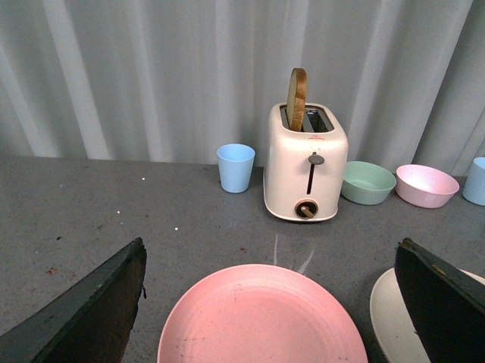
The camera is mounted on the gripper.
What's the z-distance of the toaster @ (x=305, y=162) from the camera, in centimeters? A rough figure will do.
I'd estimate 48cm.
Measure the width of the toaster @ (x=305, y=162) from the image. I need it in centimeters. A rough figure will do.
That'd be about 13cm.
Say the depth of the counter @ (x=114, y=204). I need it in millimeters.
Estimated at 593mm.
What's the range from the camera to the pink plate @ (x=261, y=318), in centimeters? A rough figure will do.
It's 39cm away.
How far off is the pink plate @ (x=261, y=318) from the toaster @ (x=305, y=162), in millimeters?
It comes to 242mm.
